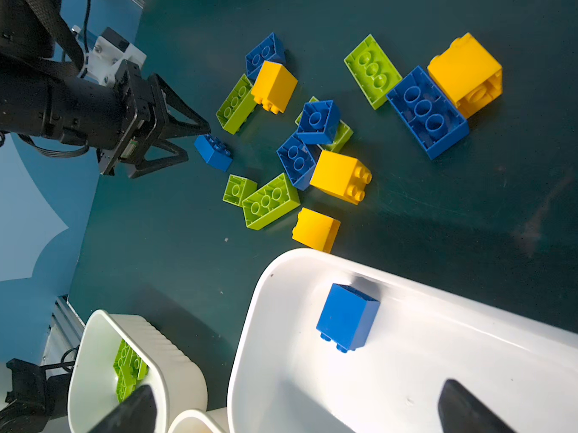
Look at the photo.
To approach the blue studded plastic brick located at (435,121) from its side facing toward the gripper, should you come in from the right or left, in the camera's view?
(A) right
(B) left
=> (B)
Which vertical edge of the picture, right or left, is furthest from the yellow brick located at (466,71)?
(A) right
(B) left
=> (B)
